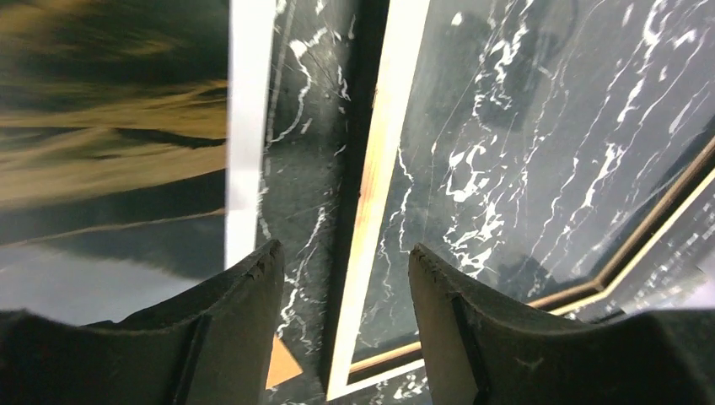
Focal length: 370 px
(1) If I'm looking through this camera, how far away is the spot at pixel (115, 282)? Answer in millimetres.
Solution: 158 millimeters.
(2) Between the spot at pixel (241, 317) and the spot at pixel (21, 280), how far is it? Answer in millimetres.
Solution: 113 millimeters.
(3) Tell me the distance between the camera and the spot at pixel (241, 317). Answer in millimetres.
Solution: 92 millimeters.
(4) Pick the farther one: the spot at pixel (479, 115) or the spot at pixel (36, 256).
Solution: The spot at pixel (479, 115).
